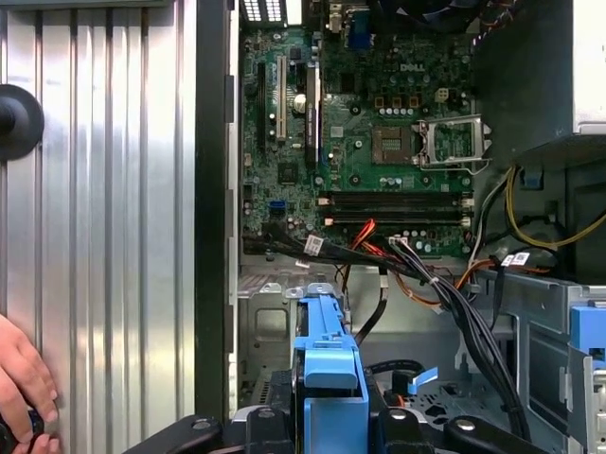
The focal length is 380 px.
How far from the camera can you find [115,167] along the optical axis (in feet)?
1.361

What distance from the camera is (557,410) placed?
26.3 cm

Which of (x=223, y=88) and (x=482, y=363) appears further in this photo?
(x=482, y=363)

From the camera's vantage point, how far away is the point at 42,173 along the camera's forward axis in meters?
0.415

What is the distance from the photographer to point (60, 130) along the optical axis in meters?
0.415

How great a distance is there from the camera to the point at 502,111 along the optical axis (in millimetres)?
351

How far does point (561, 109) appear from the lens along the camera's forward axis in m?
0.273

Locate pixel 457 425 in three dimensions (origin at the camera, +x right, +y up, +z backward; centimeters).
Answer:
(4.4, -5.4, -10.4)

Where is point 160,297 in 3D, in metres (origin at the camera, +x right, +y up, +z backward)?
(-0.156, -0.074, -0.415)

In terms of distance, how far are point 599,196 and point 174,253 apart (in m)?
0.436

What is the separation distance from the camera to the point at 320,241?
322 millimetres

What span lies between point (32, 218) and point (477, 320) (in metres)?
0.470

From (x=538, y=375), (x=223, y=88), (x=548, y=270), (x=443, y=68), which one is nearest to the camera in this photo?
(x=223, y=88)

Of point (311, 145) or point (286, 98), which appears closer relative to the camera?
point (311, 145)

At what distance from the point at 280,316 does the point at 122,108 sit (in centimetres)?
29.0

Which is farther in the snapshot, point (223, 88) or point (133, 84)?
point (133, 84)

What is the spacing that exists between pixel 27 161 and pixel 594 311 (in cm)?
54.3

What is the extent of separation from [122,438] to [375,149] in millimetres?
424

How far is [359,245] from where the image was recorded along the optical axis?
342 millimetres

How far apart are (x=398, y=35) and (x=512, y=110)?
14.3cm

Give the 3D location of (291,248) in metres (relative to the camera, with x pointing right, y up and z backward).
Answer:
(-0.009, -0.016, -0.341)

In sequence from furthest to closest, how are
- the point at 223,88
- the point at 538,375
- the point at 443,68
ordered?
the point at 443,68, the point at 538,375, the point at 223,88

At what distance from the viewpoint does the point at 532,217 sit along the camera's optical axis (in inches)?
15.98
